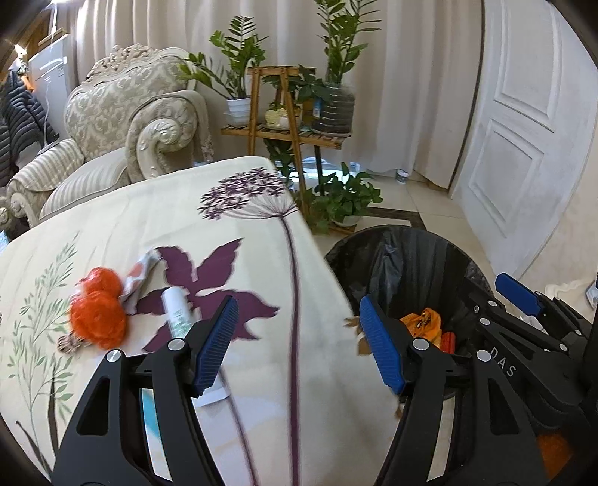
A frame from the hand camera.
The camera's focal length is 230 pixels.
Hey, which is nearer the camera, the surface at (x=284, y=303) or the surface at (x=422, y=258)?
It's the surface at (x=284, y=303).
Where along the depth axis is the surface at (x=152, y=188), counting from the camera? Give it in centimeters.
Its depth is about 29.9 centimeters.
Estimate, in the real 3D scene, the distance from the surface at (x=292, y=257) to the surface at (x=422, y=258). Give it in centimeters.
The distance is about 24.5 centimeters.
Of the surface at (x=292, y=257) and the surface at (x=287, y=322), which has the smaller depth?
The surface at (x=287, y=322) is nearer the lens.
